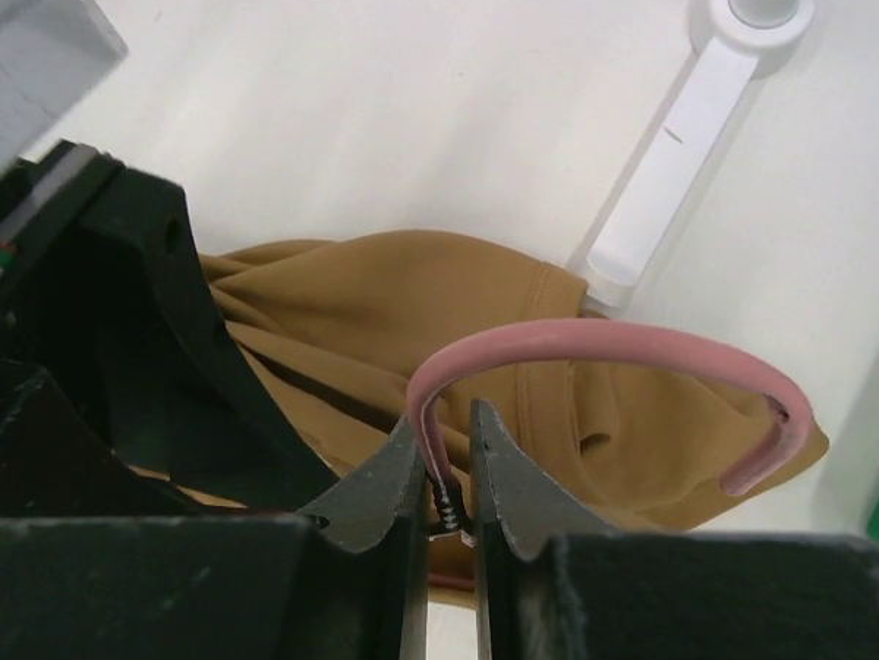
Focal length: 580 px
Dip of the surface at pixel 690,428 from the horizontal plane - 29 degrees
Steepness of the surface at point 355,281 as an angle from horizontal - 17 degrees
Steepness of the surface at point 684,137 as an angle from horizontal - 1 degree
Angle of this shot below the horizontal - 79 degrees
